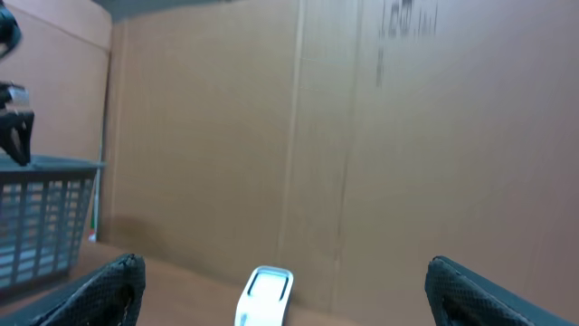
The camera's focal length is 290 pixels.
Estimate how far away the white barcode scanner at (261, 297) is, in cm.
56.8
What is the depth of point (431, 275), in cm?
9.1
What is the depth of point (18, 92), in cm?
44.0
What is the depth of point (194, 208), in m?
0.835
